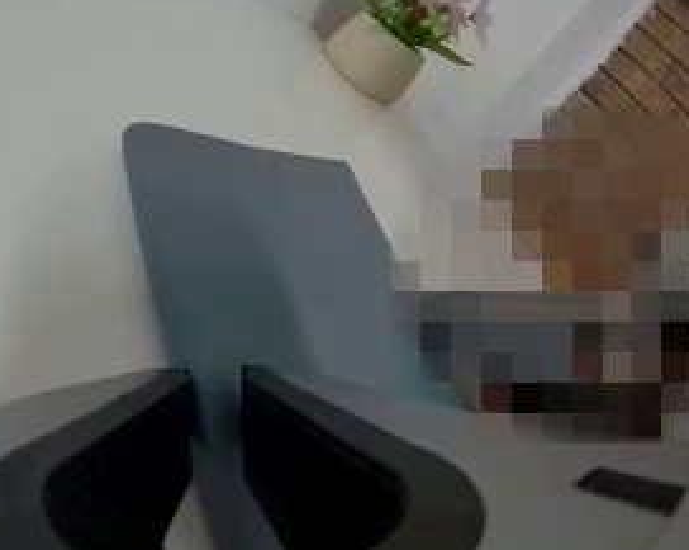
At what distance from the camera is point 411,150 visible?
443mm

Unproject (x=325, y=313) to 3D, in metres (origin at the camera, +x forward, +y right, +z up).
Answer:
(0.170, -0.008, -0.016)

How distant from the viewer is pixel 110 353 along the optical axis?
10.4 centimetres

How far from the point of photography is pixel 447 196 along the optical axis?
1.413ft

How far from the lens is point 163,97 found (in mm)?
181

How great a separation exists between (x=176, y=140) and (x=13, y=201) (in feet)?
0.257

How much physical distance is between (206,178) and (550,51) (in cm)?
72.9

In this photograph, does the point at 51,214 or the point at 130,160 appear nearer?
the point at 51,214

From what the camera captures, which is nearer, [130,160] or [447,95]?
[130,160]

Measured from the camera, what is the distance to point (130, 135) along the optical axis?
0.140m

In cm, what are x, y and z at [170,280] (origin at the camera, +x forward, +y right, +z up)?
(13.0, -6.2, -0.4)

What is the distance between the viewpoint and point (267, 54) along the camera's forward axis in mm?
322

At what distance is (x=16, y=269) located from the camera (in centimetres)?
9.0

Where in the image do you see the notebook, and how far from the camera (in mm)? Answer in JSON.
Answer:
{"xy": [252, 247], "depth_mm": 156}

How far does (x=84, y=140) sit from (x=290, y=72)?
9.97 inches

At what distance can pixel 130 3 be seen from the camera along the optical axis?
205 millimetres

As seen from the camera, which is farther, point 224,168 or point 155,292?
point 224,168

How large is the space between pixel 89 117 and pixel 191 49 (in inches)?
5.32
